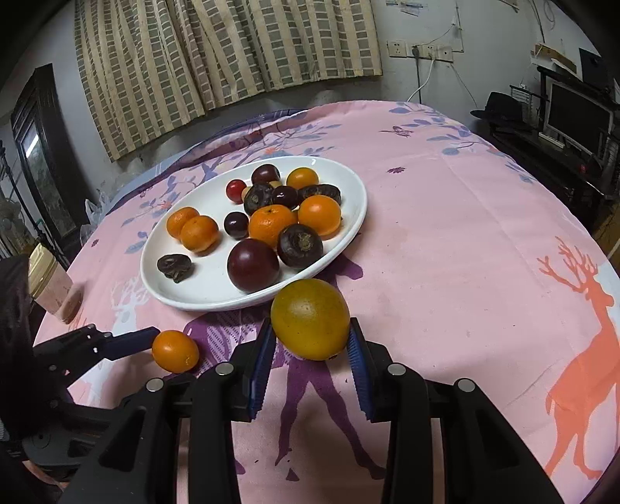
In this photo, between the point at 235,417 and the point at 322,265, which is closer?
the point at 235,417

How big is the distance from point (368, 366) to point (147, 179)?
643 millimetres

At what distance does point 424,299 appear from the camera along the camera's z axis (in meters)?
0.159

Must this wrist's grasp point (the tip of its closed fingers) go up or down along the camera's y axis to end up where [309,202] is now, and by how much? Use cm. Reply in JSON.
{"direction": "up", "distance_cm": 9.0}

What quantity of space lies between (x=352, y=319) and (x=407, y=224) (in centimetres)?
13.8

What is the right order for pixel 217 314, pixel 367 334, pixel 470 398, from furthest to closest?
pixel 217 314 > pixel 367 334 > pixel 470 398

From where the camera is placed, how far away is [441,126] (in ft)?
1.242

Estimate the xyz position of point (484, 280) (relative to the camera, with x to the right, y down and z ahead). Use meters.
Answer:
(0.137, 0.013, 0.153)

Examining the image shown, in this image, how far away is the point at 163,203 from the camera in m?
0.391

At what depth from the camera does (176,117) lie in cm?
77.9

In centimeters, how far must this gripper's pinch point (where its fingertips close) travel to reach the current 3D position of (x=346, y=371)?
3.9

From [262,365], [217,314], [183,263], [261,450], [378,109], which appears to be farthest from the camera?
[378,109]

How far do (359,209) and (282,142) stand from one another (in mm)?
330

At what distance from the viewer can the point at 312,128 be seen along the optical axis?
51.5 cm

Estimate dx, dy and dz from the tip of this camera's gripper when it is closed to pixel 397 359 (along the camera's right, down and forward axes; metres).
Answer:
(0.053, 0.024, 0.006)

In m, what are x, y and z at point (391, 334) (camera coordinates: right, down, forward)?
(0.053, 0.047, 0.148)

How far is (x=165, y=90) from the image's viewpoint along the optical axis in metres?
0.678

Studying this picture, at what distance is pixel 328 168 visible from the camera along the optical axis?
10.92 inches

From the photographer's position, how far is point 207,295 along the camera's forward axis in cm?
19.8

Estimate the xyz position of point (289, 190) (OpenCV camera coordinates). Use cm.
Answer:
(-2.2, -7.3, 22.6)

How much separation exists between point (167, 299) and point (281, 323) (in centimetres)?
11.5

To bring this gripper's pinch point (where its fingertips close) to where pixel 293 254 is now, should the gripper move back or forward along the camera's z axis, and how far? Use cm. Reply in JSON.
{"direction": "forward", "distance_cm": 4.9}

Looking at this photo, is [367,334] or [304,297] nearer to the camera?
[304,297]

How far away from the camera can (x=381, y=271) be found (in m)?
0.186

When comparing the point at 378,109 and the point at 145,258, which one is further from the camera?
the point at 378,109

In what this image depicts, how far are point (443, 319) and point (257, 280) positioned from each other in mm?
136

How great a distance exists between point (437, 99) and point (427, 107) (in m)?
0.582
